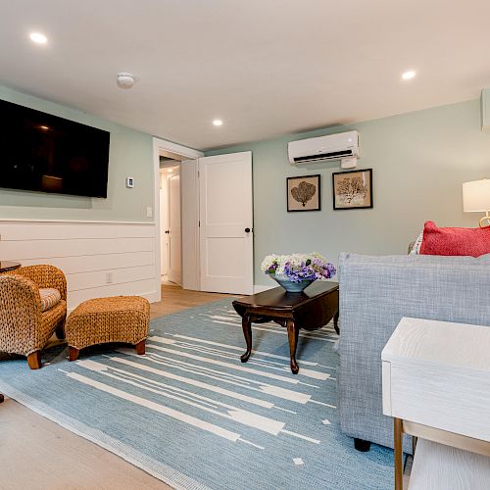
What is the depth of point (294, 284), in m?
2.395
